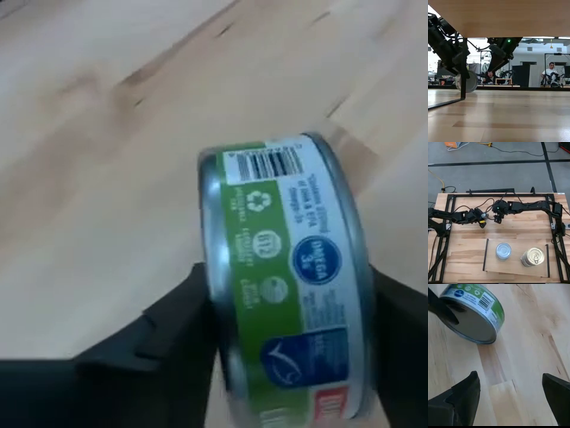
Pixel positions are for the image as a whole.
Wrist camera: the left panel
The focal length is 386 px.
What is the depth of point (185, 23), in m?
0.228
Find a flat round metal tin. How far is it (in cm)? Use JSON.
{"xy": [288, 286], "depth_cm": 8.1}
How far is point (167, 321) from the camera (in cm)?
7.1
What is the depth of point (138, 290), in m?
0.165
